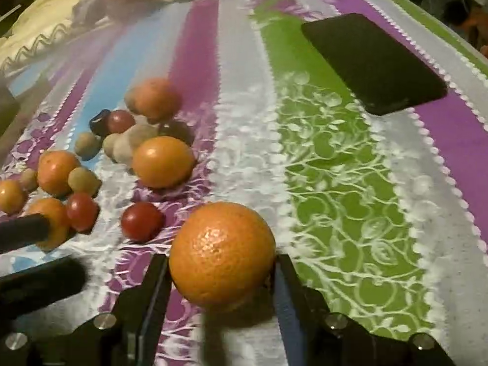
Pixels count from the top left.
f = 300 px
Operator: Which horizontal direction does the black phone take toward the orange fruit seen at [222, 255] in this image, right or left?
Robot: Left.
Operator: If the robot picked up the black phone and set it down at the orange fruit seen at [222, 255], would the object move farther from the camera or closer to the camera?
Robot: Closer.
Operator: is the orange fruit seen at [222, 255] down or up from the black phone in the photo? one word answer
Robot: Down.
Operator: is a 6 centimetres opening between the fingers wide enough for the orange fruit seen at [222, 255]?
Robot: Yep.
